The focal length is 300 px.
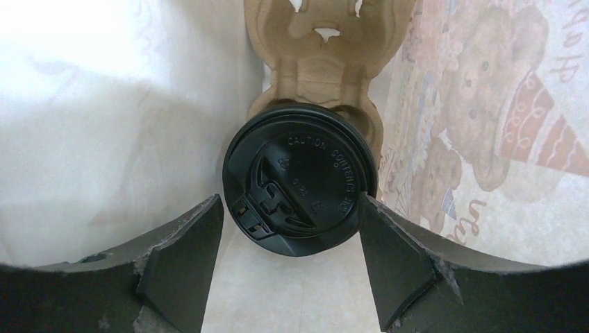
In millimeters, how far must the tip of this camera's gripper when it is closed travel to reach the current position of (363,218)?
37

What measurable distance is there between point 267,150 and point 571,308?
145mm

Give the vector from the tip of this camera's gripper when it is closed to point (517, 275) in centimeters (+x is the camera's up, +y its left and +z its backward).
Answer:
(0.1, -3.4, 10.6)

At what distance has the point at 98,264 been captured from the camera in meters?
0.07

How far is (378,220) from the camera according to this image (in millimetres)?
113

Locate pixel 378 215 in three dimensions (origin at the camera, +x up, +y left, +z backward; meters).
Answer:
(-0.018, -0.032, -0.113)

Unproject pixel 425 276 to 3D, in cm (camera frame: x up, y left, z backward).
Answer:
(-2.7, -3.2, -7.3)

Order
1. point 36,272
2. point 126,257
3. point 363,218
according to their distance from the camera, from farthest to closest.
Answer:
point 363,218
point 126,257
point 36,272

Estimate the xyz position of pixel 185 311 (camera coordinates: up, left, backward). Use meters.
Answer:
(-0.046, 0.035, -0.096)

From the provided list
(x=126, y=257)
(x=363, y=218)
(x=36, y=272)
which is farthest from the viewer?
(x=363, y=218)

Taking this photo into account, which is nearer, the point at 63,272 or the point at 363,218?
the point at 63,272

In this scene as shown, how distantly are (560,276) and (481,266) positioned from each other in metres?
0.02

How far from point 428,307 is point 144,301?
0.223 ft

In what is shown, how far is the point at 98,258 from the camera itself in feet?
0.24

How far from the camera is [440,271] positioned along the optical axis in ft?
0.22

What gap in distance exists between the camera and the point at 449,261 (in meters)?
0.07

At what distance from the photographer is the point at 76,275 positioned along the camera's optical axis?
0.159 feet

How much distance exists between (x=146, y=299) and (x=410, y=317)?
7.0 cm

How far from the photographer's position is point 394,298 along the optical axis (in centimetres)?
9.6

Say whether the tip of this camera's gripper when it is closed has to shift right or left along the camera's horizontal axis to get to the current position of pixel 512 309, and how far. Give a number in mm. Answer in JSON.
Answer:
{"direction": "right", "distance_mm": 38}

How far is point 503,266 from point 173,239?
84 mm

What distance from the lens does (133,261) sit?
0.07 meters

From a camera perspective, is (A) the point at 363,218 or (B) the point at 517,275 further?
(A) the point at 363,218

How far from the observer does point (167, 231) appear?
3.81 inches
